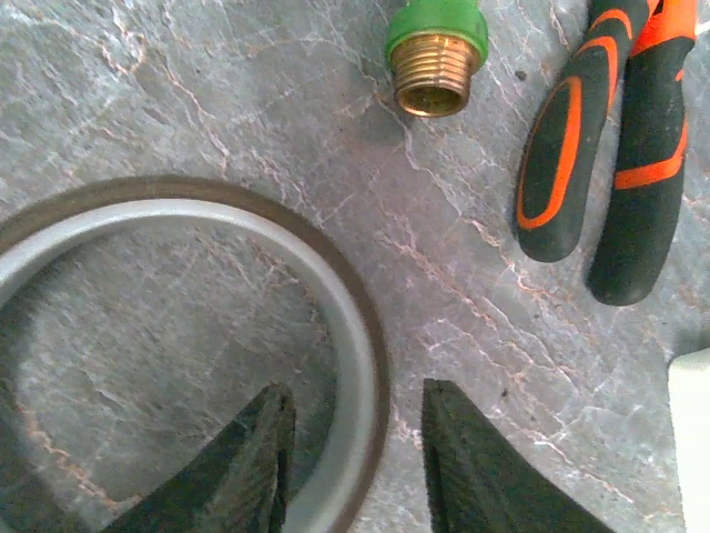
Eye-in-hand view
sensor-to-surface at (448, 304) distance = 0.132 meters
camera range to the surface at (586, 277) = 0.156 meters
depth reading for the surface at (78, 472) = 0.092 meters
